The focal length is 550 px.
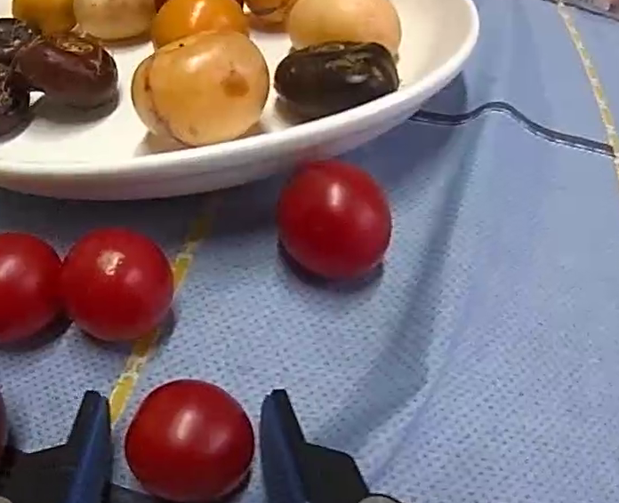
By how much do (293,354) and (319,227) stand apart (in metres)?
0.033

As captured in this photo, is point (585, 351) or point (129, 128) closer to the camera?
point (585, 351)

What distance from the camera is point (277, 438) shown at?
0.105 metres

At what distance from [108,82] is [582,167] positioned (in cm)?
18.6

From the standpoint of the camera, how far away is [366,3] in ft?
0.667

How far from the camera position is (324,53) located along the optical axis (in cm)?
17.7

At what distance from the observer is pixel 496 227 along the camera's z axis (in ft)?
0.565

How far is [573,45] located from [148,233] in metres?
0.250

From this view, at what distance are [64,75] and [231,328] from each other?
11.5 centimetres

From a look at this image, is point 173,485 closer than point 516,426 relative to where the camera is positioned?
Yes

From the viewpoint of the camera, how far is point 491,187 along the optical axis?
18.4cm

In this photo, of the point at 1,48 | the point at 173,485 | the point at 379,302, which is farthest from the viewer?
the point at 1,48

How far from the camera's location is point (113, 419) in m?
0.128

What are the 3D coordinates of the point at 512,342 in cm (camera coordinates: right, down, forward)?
(5.8, 2.4, 14.5)

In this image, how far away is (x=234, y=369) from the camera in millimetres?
139

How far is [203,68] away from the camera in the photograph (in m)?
0.154

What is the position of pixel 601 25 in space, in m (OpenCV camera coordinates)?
(0.194, -0.140, 0.291)

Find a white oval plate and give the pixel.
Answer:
(441, 44)
